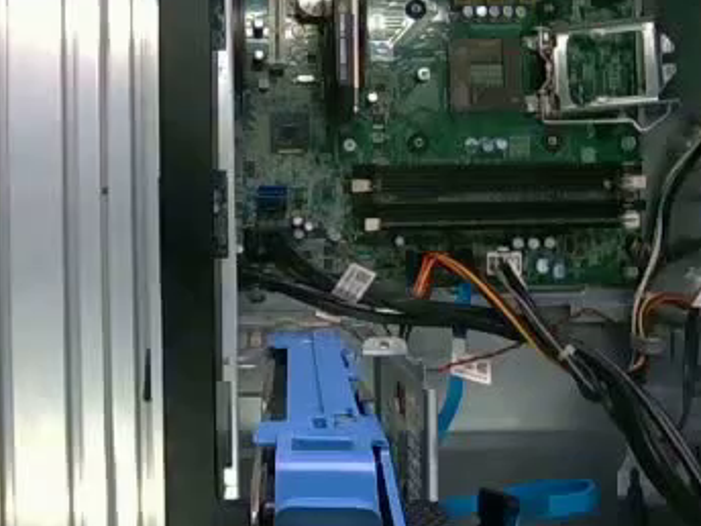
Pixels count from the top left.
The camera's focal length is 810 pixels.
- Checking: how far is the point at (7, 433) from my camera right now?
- 451 mm.
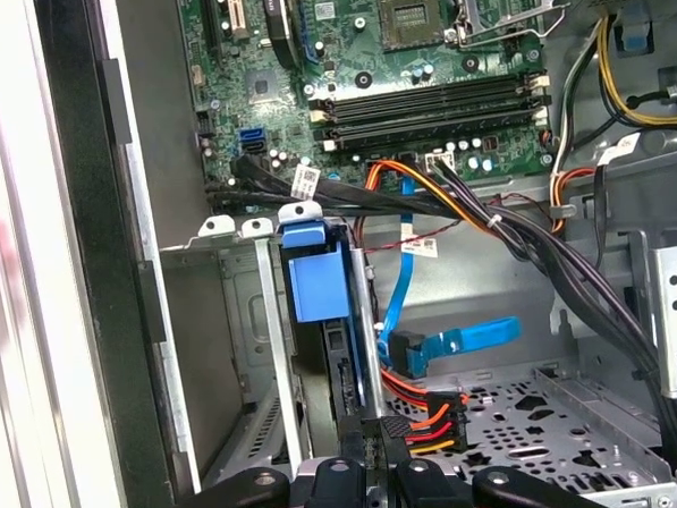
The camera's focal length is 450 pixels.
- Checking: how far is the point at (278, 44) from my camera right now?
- 257 mm.
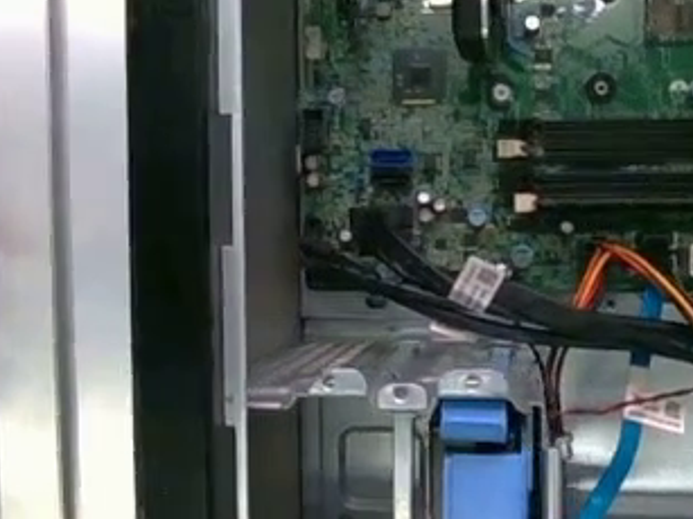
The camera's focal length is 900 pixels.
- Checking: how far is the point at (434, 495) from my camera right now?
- 226 mm.
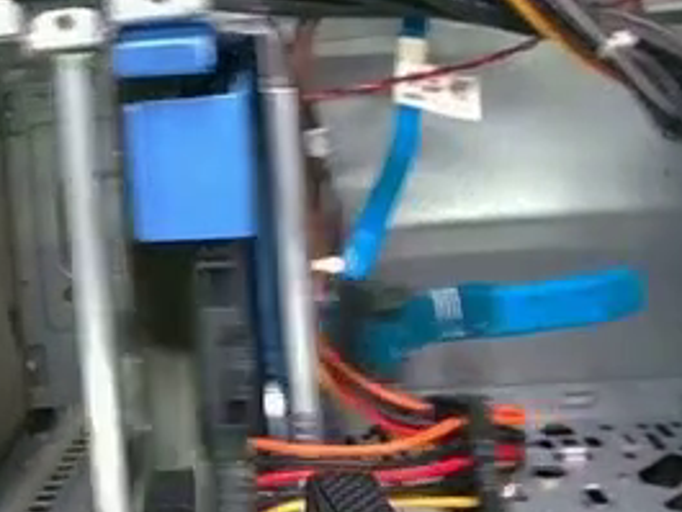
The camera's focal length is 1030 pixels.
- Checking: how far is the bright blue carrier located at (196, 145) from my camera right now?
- 184 mm.
